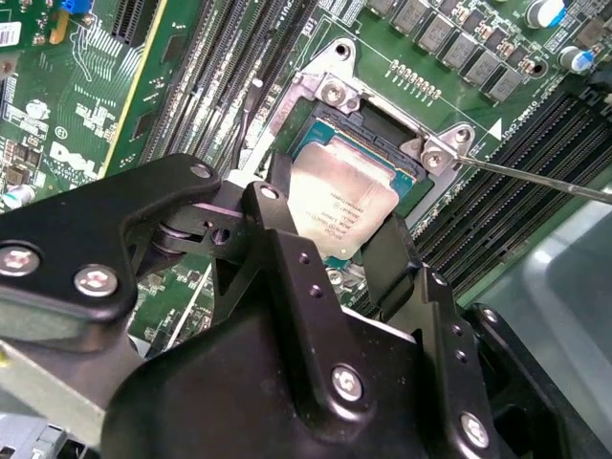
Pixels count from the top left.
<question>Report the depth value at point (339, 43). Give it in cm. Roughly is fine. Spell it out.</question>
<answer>Thirteen centimetres</answer>
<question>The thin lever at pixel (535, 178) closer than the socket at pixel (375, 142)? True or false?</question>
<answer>True</answer>
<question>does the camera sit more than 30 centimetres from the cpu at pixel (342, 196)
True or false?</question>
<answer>False</answer>
